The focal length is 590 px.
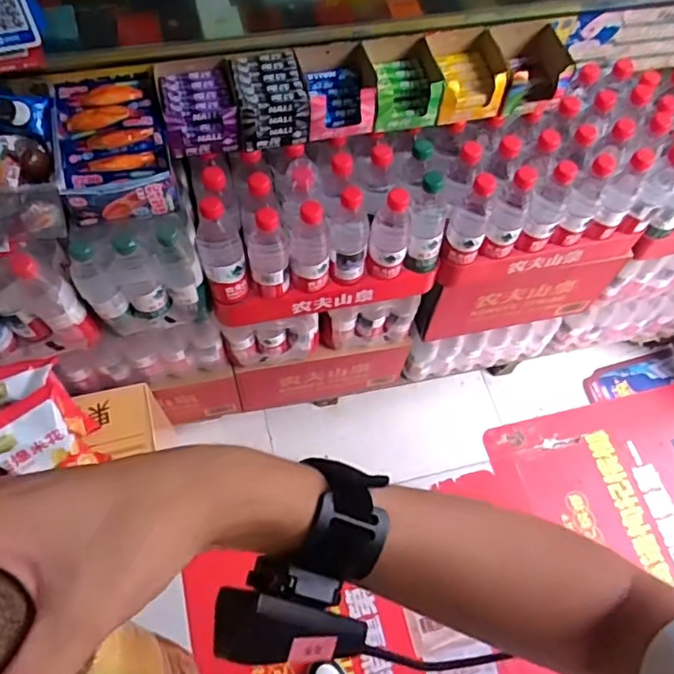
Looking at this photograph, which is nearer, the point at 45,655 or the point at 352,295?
the point at 45,655

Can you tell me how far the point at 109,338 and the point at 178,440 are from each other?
511 mm

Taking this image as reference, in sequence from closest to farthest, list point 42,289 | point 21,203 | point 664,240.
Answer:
1. point 21,203
2. point 42,289
3. point 664,240

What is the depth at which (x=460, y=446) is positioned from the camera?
1553 millimetres

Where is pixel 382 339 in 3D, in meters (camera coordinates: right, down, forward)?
(0.097, 0.006, 1.258)

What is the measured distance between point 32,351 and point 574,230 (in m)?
0.94

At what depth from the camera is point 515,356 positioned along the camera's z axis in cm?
152.0

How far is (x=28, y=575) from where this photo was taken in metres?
0.21

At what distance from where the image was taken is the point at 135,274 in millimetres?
893

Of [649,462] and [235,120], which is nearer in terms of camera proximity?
[235,120]

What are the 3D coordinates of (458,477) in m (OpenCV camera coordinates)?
(0.306, 0.353, 1.474)

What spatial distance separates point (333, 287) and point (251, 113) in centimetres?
31.6

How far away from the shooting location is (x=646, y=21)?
39.58 inches

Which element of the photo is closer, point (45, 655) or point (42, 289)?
point (45, 655)

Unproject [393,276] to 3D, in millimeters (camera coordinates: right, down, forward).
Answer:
(99, -105, 1014)

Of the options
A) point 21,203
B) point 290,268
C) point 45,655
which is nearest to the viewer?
point 45,655

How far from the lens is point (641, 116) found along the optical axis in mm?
1030

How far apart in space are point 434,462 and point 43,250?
1089 mm

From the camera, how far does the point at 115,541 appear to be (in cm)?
21.6

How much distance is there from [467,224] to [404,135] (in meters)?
0.18

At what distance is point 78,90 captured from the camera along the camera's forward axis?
32.73 inches

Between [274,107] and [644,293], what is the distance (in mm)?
986

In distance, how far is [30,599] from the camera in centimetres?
21.0
